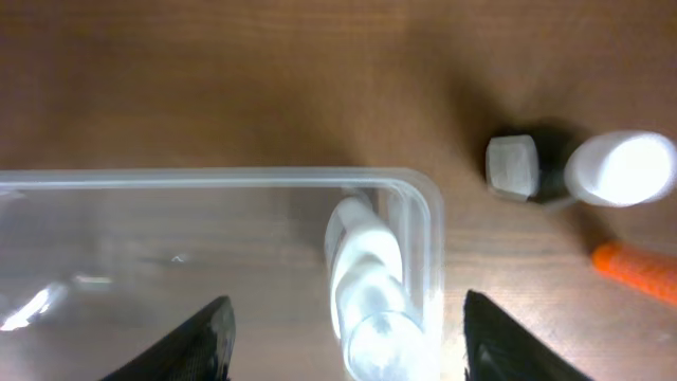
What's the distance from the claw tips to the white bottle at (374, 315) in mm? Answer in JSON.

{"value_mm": 31}

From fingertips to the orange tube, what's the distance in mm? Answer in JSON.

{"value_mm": 244}

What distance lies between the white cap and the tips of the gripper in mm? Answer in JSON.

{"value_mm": 139}

